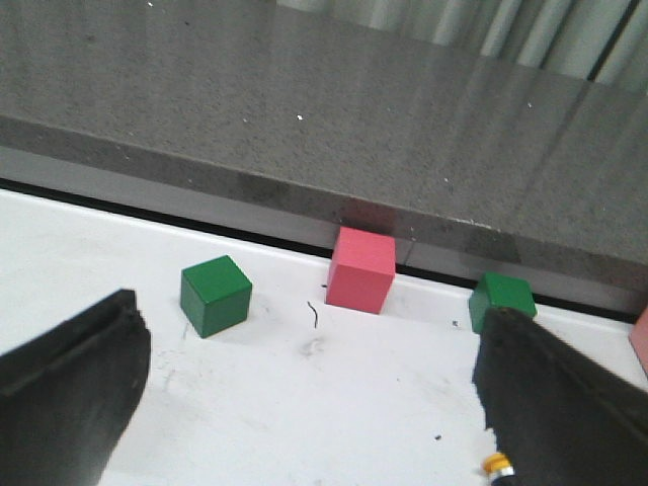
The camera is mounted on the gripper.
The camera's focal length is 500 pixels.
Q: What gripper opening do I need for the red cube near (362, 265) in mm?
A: 62mm
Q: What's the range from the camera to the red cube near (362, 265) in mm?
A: 487mm
